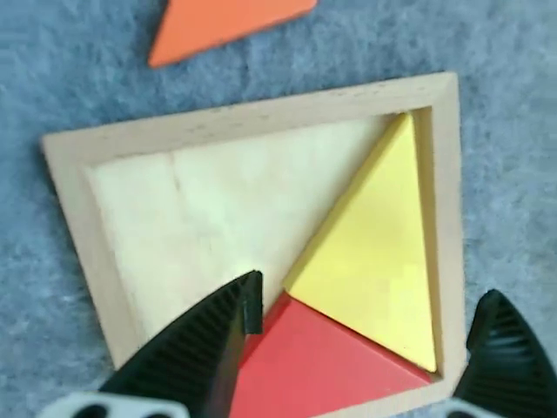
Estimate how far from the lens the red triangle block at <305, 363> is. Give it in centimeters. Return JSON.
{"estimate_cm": 13.3}
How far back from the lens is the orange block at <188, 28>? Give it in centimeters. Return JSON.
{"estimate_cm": 10.2}
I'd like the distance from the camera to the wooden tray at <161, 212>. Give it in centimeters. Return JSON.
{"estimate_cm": 11.9}
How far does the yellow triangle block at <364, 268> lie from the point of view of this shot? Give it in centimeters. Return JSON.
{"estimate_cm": 12.9}
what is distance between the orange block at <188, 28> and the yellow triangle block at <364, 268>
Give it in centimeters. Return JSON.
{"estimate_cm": 8.7}
